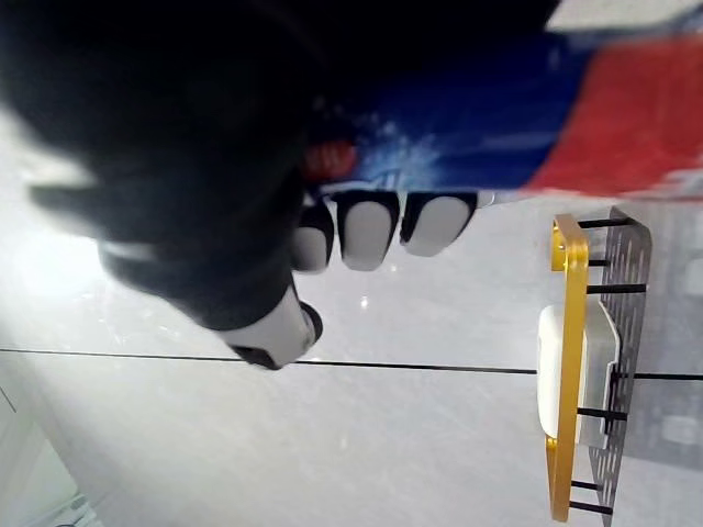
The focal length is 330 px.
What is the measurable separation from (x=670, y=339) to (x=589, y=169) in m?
0.363

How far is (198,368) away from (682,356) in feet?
2.288

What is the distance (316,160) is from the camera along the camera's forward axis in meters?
0.078

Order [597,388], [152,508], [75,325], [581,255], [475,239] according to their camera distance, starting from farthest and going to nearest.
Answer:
[152,508] → [75,325] → [475,239] → [597,388] → [581,255]

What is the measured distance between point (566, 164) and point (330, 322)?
419 millimetres

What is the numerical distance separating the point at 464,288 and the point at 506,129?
0.331 metres

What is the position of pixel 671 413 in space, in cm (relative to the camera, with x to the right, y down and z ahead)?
(33.7, 14.7, 33.7)

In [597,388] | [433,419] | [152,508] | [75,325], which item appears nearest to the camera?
[597,388]

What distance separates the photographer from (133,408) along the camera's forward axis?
794 mm

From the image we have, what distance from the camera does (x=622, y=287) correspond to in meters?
0.217

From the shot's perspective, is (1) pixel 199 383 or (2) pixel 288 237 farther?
(1) pixel 199 383

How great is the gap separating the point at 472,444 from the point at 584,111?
493 mm

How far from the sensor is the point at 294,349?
95 millimetres

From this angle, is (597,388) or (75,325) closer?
(597,388)

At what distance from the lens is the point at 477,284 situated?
37.5 centimetres

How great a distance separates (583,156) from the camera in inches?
2.86

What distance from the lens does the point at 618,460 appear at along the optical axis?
0.861 ft

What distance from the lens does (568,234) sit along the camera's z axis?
236 mm

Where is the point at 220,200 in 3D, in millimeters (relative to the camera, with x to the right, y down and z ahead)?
(-19, -11, 48)

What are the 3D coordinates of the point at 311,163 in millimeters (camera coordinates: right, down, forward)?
(-8, -26, 78)

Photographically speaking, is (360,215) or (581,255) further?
(581,255)

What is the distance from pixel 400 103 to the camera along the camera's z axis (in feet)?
0.227
